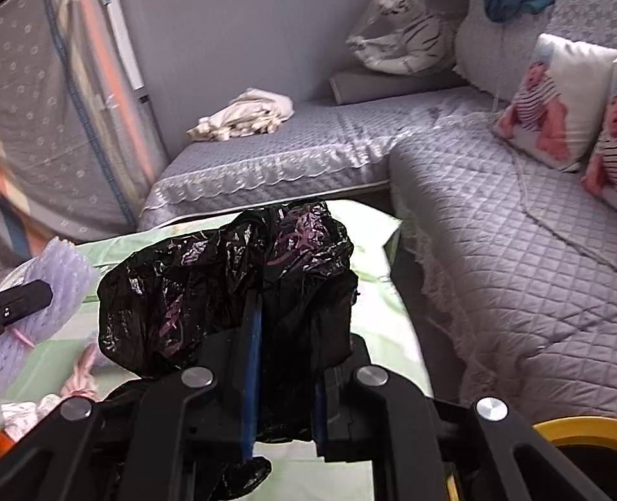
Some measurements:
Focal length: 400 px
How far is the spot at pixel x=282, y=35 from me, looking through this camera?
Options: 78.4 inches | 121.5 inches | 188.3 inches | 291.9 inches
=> 78.4 inches
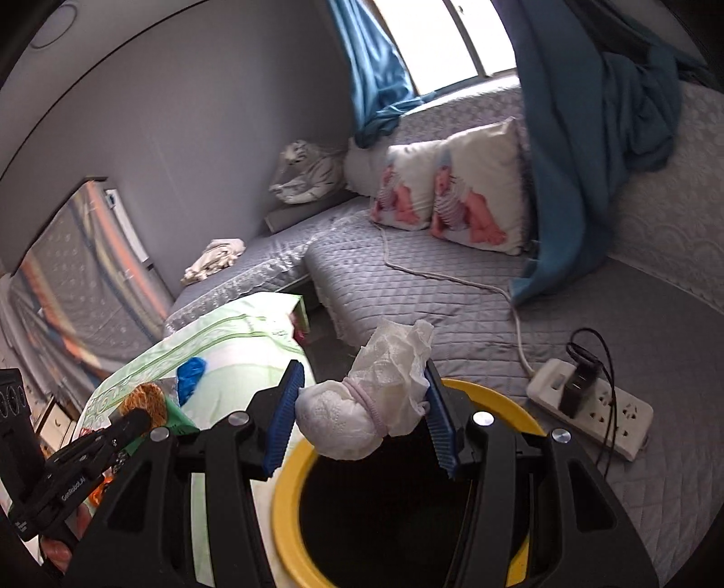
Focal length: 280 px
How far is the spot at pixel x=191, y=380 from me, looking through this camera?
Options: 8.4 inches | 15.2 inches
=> 15.2 inches
